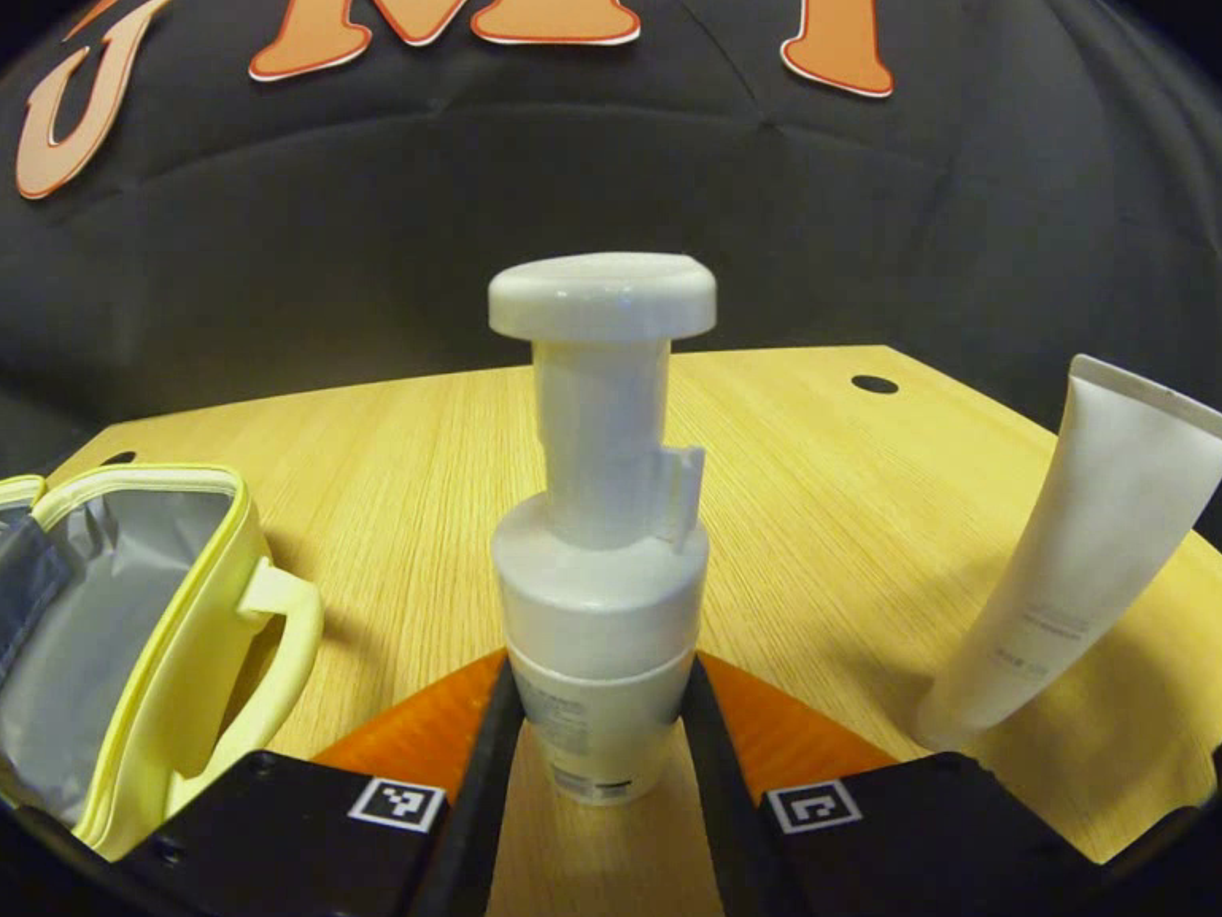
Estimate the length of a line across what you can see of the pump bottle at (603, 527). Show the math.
True size ≈ 4.4 cm
Edges: (496, 529), (702, 527)
Size in pixels = √((702 − 496)² + (529 − 527)²) = 206 px
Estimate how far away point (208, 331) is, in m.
0.451
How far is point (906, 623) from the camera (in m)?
0.216
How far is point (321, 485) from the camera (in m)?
0.350
